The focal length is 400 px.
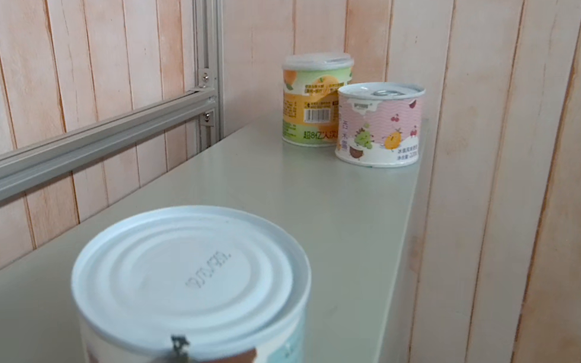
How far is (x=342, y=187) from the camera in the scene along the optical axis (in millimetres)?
362

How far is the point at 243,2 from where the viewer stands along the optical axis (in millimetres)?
611

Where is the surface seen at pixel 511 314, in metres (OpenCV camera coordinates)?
(0.280, 0.164, 0.654)

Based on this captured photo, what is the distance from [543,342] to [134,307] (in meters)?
0.672

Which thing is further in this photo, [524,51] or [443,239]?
[443,239]

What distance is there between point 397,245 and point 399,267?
1.9 centimetres

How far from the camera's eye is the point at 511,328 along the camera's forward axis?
2.166ft

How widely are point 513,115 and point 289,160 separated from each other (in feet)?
1.018

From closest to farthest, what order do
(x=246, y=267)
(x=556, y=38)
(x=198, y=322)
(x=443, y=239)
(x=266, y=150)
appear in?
(x=198, y=322)
(x=246, y=267)
(x=266, y=150)
(x=556, y=38)
(x=443, y=239)

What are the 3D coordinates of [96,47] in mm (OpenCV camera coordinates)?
(-232, -151, 431)

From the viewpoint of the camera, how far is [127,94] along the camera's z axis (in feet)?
1.616

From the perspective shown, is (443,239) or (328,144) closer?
(328,144)

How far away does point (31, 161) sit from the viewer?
12.99 inches

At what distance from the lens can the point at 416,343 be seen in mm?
712

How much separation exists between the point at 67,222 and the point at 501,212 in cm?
55.3

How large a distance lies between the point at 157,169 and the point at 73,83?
0.204 metres

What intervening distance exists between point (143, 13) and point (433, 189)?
0.461 m

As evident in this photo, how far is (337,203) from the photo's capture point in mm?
332

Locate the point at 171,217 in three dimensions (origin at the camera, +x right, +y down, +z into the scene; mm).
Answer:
(-47, 14, 150)

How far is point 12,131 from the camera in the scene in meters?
0.342

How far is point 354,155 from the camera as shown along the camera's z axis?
41.1cm

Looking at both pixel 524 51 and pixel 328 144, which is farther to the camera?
pixel 524 51

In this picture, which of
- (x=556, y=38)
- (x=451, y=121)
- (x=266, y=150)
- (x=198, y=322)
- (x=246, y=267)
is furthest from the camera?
(x=451, y=121)
